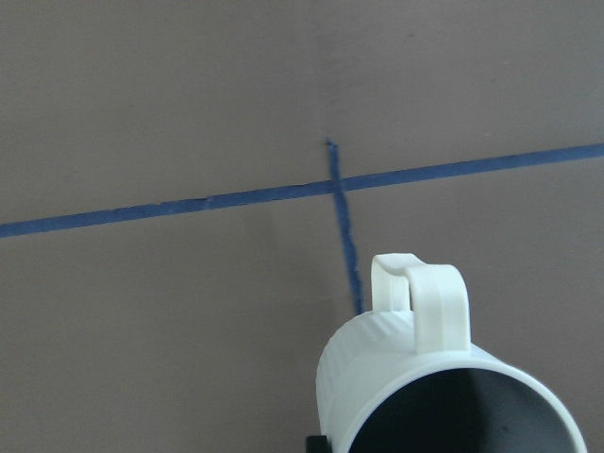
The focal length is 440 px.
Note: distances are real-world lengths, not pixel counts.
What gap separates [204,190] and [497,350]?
0.211m

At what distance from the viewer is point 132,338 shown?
0.899 feet

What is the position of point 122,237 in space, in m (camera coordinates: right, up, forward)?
(-0.112, -0.005, 0.274)

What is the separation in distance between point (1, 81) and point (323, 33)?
20.1cm

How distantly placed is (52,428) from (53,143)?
6.92 inches

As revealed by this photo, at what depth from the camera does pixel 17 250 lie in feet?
0.883

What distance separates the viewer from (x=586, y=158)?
280 millimetres

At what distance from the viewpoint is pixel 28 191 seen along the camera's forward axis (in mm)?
270

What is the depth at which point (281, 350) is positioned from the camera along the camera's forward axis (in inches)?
10.80

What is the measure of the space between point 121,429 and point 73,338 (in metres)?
0.064

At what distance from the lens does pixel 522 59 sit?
276 millimetres

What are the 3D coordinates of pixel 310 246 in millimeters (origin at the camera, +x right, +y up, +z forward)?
(5, -11, 273)

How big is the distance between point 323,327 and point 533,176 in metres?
0.164

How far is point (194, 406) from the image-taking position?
27.1 centimetres

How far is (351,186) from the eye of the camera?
277mm

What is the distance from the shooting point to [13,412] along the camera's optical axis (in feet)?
0.878

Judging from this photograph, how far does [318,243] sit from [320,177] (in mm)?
42

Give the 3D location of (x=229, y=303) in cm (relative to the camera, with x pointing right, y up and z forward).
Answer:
(-4.5, -4.6, 27.4)
